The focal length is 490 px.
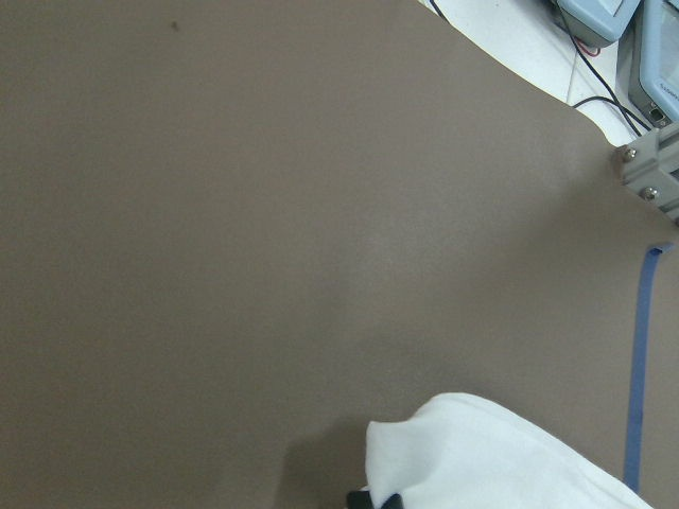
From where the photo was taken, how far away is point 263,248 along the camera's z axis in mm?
191

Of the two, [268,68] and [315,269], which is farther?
[268,68]

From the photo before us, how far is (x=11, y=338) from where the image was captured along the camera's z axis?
146mm

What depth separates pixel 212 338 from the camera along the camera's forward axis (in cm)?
17.1

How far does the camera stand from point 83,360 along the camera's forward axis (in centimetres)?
15.2

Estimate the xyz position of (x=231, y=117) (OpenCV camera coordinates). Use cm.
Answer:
(-4.5, -5.8, 20.5)

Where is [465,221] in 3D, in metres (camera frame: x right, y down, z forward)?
(0.061, -0.018, 0.240)

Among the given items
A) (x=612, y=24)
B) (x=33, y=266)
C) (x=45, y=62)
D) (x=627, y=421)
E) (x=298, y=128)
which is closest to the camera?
(x=33, y=266)

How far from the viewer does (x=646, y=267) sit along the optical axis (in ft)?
0.947

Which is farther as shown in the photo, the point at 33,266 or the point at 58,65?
the point at 58,65

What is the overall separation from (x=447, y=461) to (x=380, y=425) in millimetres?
26

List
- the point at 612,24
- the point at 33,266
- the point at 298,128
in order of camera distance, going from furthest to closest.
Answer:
the point at 612,24
the point at 298,128
the point at 33,266

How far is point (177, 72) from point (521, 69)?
1.294 ft

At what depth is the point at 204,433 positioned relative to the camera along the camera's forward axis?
160mm

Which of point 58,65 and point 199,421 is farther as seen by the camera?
point 58,65

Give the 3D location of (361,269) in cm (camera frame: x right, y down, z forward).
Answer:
(0.9, 0.5, 20.6)

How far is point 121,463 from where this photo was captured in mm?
147

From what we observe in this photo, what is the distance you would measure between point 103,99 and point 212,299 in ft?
0.282

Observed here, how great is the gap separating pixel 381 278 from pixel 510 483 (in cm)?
9.2

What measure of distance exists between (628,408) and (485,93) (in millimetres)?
182

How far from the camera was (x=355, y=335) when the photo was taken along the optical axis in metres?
0.195

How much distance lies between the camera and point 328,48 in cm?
24.1

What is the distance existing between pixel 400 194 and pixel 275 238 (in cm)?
6.7
